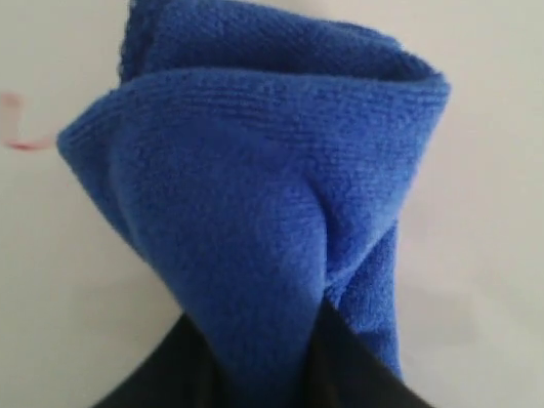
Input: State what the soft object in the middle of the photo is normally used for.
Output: It looks like a cloth, which is normally used for wiping or drying things.
Input: If I'm looking through this camera, how far away is the spot near (15, 127), in m? Just the number.
Output: 0.142
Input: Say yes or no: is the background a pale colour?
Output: Yes, the background is pale.
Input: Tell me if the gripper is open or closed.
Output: The gripper looks closed, with its dark fingers pinching what it holds.
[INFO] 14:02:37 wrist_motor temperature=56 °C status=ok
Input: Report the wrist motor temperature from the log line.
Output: The wrist motor temperature is 56 °C.
Input: I need to know which of the point at (159, 141) and the point at (37, 240) is farther from the camera.
Output: point at (37, 240)
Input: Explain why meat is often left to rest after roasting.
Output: Resting lets the juices settle back through the meat, so less runs out when it is carved.
